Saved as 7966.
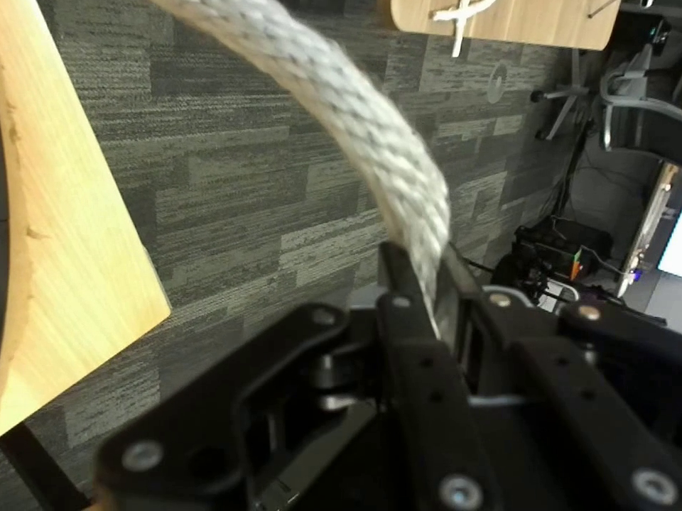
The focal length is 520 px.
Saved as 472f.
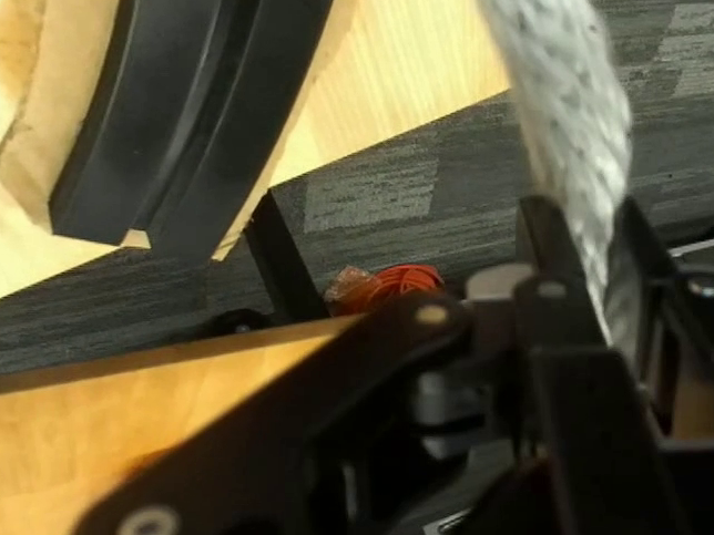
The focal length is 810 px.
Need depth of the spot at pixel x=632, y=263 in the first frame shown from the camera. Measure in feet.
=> 12
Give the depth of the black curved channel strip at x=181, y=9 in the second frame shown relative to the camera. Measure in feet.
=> 1
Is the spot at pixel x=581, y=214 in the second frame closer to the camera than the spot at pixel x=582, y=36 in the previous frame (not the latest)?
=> yes
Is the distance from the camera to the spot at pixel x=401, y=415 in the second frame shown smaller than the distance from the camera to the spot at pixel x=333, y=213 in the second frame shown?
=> yes
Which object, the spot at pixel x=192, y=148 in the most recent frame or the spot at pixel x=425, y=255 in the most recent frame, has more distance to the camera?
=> spot at pixel x=425, y=255 in the most recent frame
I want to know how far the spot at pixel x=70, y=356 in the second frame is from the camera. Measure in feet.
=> 6
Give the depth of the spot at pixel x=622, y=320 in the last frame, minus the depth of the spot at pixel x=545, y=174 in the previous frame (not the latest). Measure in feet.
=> -11
